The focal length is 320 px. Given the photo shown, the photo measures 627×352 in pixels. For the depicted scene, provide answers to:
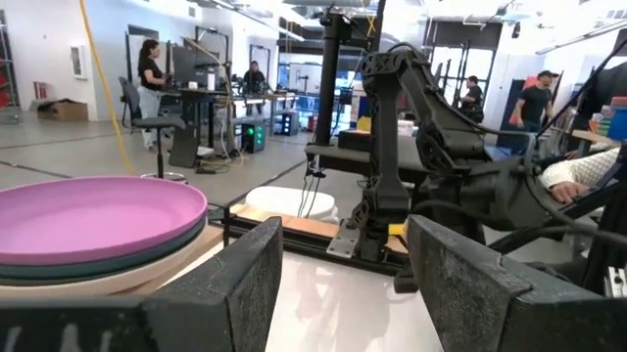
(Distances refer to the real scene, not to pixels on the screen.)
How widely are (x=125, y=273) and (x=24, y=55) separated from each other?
6.834 m

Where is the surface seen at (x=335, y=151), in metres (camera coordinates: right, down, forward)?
(0.059, -0.086, 0.979)

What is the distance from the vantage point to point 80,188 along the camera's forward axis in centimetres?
35.5

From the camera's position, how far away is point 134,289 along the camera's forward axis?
27.6 cm

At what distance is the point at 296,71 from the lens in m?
5.370

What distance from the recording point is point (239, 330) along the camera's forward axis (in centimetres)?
6.6

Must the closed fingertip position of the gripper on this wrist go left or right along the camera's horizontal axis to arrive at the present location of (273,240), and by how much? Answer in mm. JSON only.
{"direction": "left", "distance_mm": 22}

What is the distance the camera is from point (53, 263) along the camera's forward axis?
22.7 centimetres

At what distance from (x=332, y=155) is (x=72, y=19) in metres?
6.062

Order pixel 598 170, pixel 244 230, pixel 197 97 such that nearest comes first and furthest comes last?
pixel 244 230 < pixel 598 170 < pixel 197 97

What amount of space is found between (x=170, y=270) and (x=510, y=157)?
36.9cm

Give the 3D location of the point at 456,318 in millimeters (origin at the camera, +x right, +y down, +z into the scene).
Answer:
(33, 33, 75)

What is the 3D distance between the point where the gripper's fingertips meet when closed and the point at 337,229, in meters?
0.629

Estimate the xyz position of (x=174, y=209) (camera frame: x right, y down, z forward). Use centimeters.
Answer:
(-16.0, 3.5, 35.7)

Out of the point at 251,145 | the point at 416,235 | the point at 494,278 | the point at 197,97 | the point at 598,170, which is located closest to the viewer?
the point at 494,278

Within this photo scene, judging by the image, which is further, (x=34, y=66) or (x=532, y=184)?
(x=34, y=66)

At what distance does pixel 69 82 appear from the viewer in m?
5.138

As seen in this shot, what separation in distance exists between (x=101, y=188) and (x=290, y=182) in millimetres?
3196

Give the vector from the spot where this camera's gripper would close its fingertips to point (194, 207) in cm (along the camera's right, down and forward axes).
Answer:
(-14.5, 1.3, 24.0)

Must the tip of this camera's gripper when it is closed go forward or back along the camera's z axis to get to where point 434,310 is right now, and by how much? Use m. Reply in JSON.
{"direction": "back", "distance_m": 0.024}

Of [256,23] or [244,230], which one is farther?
[256,23]

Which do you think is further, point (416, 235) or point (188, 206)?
point (188, 206)

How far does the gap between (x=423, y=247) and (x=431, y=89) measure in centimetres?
41.9

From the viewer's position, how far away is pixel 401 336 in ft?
1.453

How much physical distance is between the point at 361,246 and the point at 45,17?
6.622 metres

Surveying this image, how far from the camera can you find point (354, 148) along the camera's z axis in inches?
38.96

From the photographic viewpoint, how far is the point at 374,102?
23.19 inches
